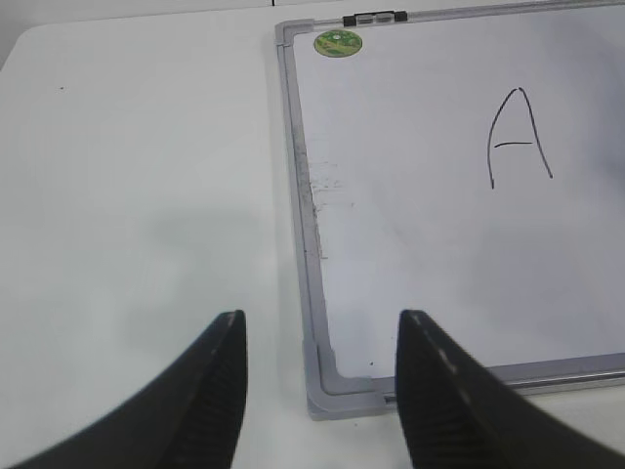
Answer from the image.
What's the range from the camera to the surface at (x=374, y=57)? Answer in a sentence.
The surface at (x=374, y=57) is at a depth of 52.9 cm.
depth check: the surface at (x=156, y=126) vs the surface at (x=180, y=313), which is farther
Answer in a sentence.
Depth comparison of the surface at (x=156, y=126) and the surface at (x=180, y=313): the farther is the surface at (x=156, y=126).
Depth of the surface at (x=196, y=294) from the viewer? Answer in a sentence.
Seen from the camera, the surface at (x=196, y=294) lies at a depth of 35.8 cm.
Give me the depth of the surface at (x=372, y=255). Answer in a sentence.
Along the camera's viewing axis, the surface at (x=372, y=255) is 36.8 cm out.
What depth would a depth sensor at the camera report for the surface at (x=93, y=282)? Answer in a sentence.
From where the picture was taken, the surface at (x=93, y=282) is about 36.7 cm away.
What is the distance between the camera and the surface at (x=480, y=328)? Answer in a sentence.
Measured from the camera, the surface at (x=480, y=328) is 32.7 cm away.
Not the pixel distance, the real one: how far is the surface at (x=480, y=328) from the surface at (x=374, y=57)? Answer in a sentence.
Going straight from the surface at (x=480, y=328) to the surface at (x=374, y=57) covers 32.6 cm.
